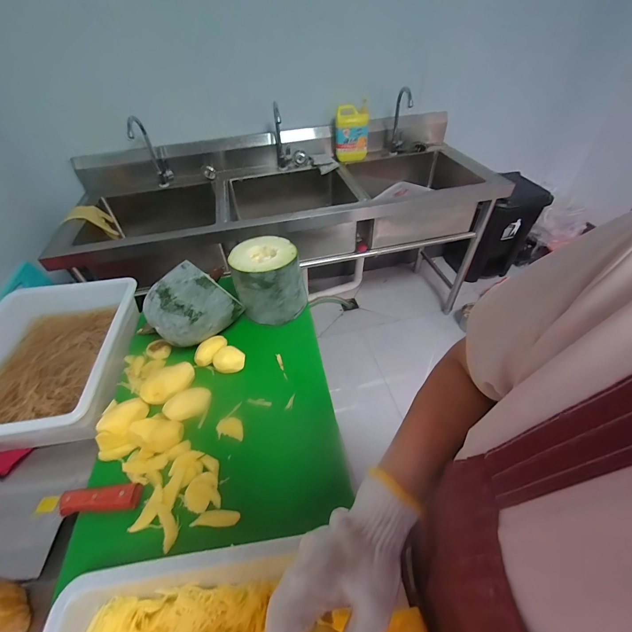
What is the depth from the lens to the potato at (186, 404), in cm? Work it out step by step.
Edges: (162, 411), (211, 396)
True size across the view ≈ 9.2 cm
Size in pixels = √((211 − 162)² + (411 − 396)²) = 51 px
Focal length ≈ 310 px
Depth = focal length × true size ÷ size in pixels = 310 × 9.2 ÷ 51 = 55.9 cm
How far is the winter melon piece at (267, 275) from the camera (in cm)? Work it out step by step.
Edges: (257, 237), (279, 325)
True size across the view ≈ 21.0 cm
Size in pixels = √((279 − 257)² + (325 − 237)²) = 91 px
Depth = focal length × true size ÷ size in pixels = 310 × 21.0 ÷ 91 = 71.5 cm
